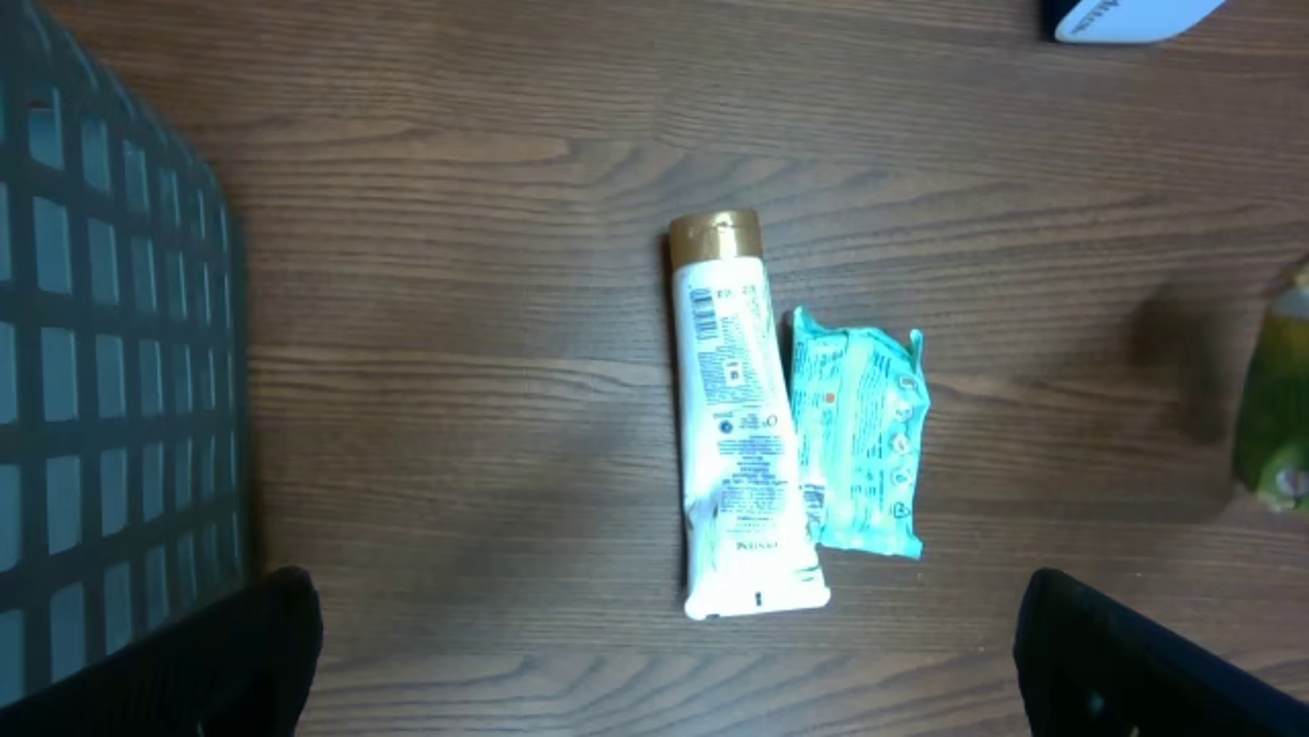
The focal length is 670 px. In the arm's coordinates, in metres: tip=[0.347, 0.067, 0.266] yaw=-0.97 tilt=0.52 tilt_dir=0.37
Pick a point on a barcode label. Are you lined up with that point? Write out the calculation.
Barcode label: pixel (702, 297)
Spot straight below the gripper: (589, 456)
Gap right in the picture: about 0.054 m
Gap up in the picture: about 0.082 m
Picture right, in the arm's axes = (cos(yaw), sin(yaw)) = (cos(-0.97), sin(-0.97)) = (0.565, -0.825)
Picture up, in the arm's axes = (-sin(yaw), cos(yaw)) = (0.825, 0.565)
Move = gap right * picture right + gap up * picture up = 0.054 * (0.565, -0.825) + 0.082 * (0.825, 0.565) = (0.098, 0.002) m
Target = tip + move = (0.347, 0.067) + (0.098, 0.002) = (0.445, 0.069) m
Distance to move = sqrt(0.098^2 + 0.002^2) = 0.098 m
Lined up (within 0.02 m)? 0.098 >= 0.02, so no
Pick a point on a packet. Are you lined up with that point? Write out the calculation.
Packet: pixel (862, 402)
Spot straight below the gripper: (589, 456)
Gap right in the picture: about 0.145 m
Gap up in the picture: about 0.031 m
Picture right, in the arm's axes = (cos(yaw), sin(yaw)) = (cos(-0.97), sin(-0.97)) = (0.565, -0.825)
Picture up, in the arm's axes = (-sin(yaw), cos(yaw)) = (0.825, 0.565)
Move = gap right * picture right + gap up * picture up = 0.145 * (0.565, -0.825) + 0.031 * (0.825, 0.565) = (0.107, -0.102) m
Target = tip + move = (0.347, 0.067) + (0.107, -0.102) = (0.454, -0.035) m
Distance to move = sqrt(0.107^2 + (-0.102)^2) = 0.148 m
Lined up (within 0.02 m)? 0.148 >= 0.02, so no
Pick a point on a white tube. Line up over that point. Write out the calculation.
White tube: pixel (751, 559)
Spot straight below the gripper: (589, 456)
Gap right in the picture: about 0.083 m
Gap up in the picture: about -0.051 m
Picture right, in the arm's axes = (cos(yaw), sin(yaw)) = (cos(-0.97), sin(-0.97)) = (0.565, -0.825)
Picture up, in the arm's axes = (-sin(yaw), cos(yaw)) = (0.825, 0.565)
Move = gap right * picture right + gap up * picture up = 0.083 * (0.565, -0.825) + (-0.051) * (0.825, 0.565) = (0.005, -0.097) m
Target = tip + move = (0.347, 0.067) + (0.005, -0.097) = (0.352, -0.030) m
Distance to move = sqrt(0.005^2 + (-0.097)^2) = 0.097 m
Already lined up (within 0.02 m)? 0.097 >= 0.02, so no
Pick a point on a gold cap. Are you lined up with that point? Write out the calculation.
Gold cap: pixel (710, 236)
Spot straight below the gripper: (589, 456)
Gap right in the picture: about 0.057 m
Gap up in the picture: about 0.112 m
Picture right, in the arm's axes = (cos(yaw), sin(yaw)) = (cos(-0.97), sin(-0.97)) = (0.565, -0.825)
Picture up, in the arm's axes = (-sin(yaw), cos(yaw)) = (0.825, 0.565)
Move = gap right * picture right + gap up * picture up = 0.057 * (0.565, -0.825) + 0.112 * (0.825, 0.565) = (0.125, 0.016) m
Target = tip + move = (0.347, 0.067) + (0.125, 0.016) = (0.472, 0.083) m
Distance to move = sqrt(0.125^2 + 0.016^2) = 0.126 m
Lined up (within 0.02 m)? 0.126 >= 0.02, so no
